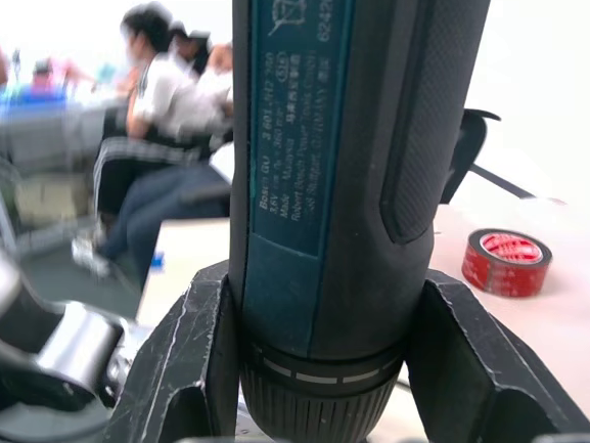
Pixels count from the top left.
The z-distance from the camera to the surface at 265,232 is 6.2 cm.
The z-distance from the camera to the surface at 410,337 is 8.1 cm.
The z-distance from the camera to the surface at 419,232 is 6.3 cm.
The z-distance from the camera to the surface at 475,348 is 6.1 cm.
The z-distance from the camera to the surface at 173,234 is 65.3 cm.
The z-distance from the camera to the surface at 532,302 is 51.3 cm.
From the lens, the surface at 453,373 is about 6.5 cm away.
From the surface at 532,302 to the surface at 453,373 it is 53.4 cm.
